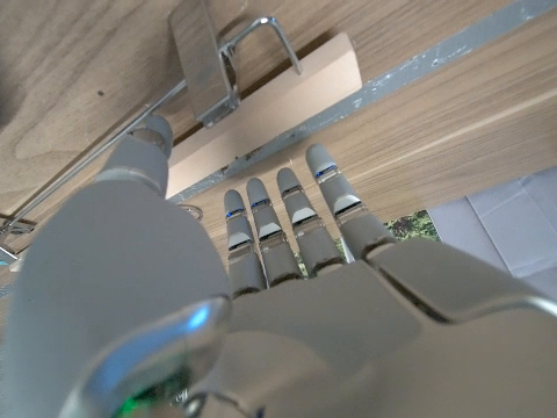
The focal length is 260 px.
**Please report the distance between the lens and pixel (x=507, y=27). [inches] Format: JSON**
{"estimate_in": 6.5}

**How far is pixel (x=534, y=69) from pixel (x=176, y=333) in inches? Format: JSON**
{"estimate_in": 10.4}

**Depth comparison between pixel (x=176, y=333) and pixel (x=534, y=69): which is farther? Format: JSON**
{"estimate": "pixel (x=534, y=69)"}

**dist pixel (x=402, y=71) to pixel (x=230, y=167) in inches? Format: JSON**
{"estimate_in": 4.9}

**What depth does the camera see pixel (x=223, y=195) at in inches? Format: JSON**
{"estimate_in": 9.3}

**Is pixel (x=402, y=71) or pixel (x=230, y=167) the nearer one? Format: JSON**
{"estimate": "pixel (x=402, y=71)"}

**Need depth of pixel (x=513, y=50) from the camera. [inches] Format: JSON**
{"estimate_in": 7.1}

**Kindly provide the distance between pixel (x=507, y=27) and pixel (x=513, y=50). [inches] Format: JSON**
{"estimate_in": 0.9}

